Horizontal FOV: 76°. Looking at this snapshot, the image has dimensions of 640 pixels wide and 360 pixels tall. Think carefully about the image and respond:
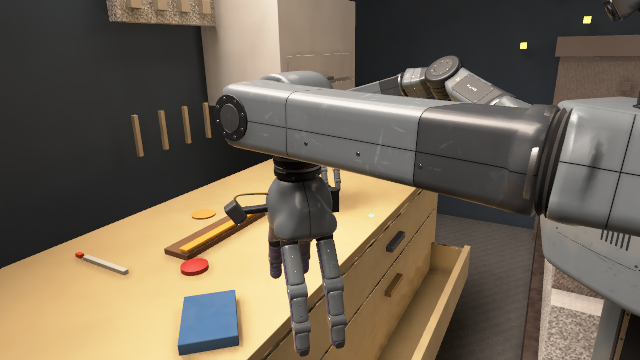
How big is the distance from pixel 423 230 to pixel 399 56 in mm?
1921

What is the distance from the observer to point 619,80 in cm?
251.3

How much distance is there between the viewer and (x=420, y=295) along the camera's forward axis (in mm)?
1904

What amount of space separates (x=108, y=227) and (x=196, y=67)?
3.614 ft

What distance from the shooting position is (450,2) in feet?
9.993

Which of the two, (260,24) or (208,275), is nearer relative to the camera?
(208,275)

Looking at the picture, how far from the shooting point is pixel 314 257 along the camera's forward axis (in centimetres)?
110.7

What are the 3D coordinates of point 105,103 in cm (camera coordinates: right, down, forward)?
(-90.2, -32.2, 172.8)

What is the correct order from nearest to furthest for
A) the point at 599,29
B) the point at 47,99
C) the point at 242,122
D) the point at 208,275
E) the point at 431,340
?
1. the point at 242,122
2. the point at 208,275
3. the point at 431,340
4. the point at 47,99
5. the point at 599,29

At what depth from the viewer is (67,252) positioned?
3.815ft

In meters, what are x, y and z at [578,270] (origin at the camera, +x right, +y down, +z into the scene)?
(0.443, 0.155, 0.704)

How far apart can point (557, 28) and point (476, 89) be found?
7.542ft

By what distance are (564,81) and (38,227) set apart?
297.5 cm

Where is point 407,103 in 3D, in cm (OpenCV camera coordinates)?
(6.7, -5.9, 31.5)

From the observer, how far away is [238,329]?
82.9cm

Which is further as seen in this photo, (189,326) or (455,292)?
(455,292)

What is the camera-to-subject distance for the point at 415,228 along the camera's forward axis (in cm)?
174.1

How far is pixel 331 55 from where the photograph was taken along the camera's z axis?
2334 mm

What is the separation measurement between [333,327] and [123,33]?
5.671ft

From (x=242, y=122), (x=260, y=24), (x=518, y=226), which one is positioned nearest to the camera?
(x=242, y=122)

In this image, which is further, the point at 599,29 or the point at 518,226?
the point at 518,226

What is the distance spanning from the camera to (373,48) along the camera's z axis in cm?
342.4

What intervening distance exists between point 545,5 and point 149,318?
3.050 meters
